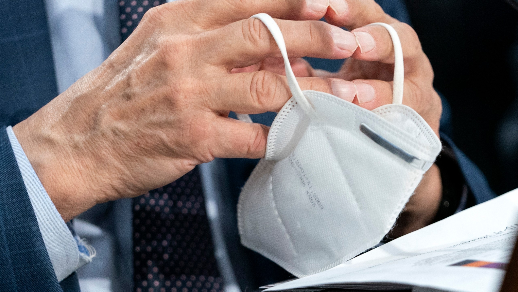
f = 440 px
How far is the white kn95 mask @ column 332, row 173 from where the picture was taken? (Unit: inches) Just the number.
8.7
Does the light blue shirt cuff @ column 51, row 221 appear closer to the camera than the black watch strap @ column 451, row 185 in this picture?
yes
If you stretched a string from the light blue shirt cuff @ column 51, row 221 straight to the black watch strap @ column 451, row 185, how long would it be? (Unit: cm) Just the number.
25.8
